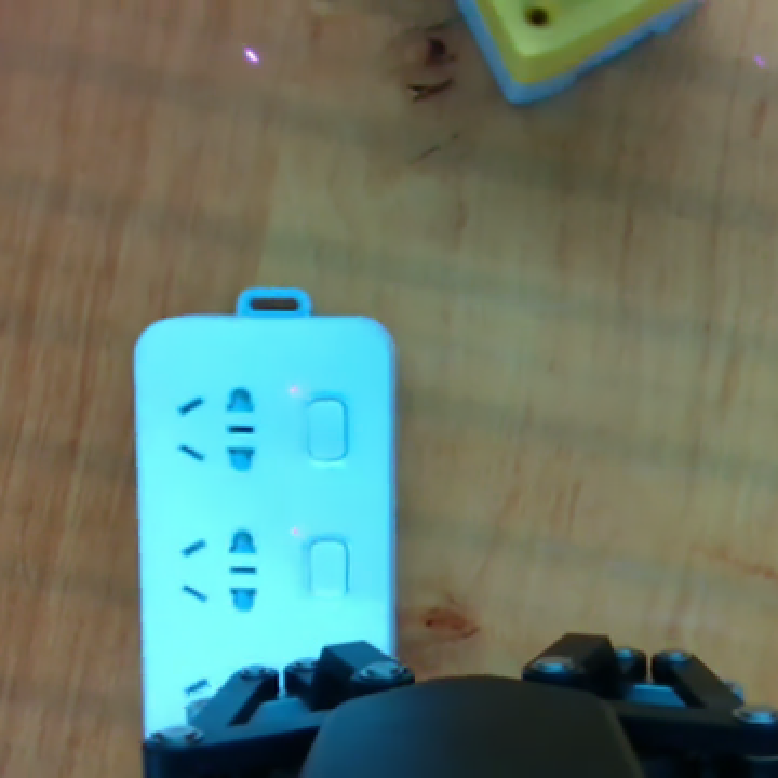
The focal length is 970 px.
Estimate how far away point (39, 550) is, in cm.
31.7
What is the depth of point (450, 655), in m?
0.327
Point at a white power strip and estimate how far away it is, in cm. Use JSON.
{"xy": [266, 379], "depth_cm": 28.4}
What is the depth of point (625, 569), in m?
0.325
